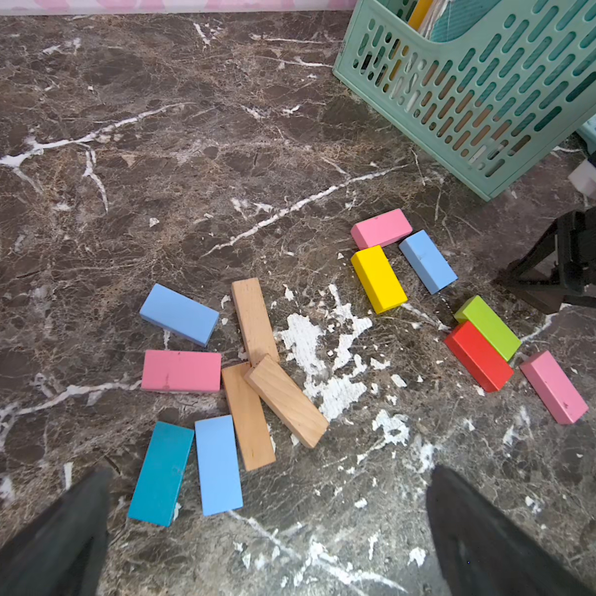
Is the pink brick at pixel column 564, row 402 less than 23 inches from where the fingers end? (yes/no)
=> Yes.
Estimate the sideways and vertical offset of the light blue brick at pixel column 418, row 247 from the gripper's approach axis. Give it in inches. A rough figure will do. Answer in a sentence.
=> It's 6 inches right and 1 inch down in the gripper's frame.
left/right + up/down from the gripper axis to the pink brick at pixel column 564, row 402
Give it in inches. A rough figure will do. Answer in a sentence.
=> To center the pink brick at pixel column 564, row 402 on the tool axis, the gripper moves 11 inches right and 6 inches down.
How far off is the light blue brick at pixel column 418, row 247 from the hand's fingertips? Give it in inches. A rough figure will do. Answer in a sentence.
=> I estimate 12 inches.
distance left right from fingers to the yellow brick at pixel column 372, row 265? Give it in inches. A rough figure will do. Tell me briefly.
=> About 4 inches right, I think.
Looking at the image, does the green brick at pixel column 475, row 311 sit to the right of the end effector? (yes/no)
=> Yes.
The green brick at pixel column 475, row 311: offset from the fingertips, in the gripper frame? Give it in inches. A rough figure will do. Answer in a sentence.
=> The hand-frame displacement from the fingertips to the green brick at pixel column 475, row 311 is 8 inches right, 3 inches down and 9 inches forward.
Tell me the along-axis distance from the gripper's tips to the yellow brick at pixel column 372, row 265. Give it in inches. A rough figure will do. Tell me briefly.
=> 10 inches along the approach axis.
